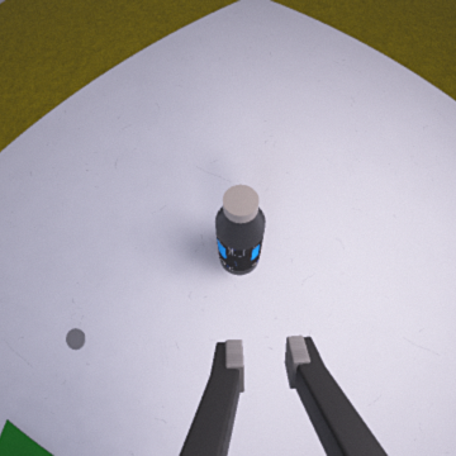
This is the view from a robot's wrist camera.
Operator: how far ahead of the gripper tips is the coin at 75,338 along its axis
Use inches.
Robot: 6.6
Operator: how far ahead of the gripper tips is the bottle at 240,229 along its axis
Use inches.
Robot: 6.2
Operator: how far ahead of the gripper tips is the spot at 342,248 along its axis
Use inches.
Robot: 9.6
